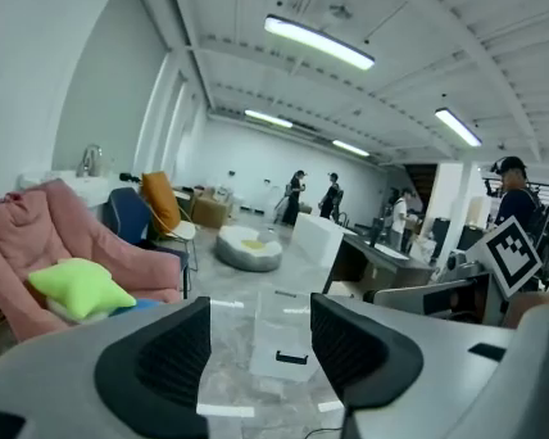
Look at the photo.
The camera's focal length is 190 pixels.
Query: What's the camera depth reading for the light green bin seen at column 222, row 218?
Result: Not in the image.
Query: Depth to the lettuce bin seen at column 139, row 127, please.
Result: No lettuce bin in this image.
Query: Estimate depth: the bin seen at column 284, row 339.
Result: 3.4 ft.
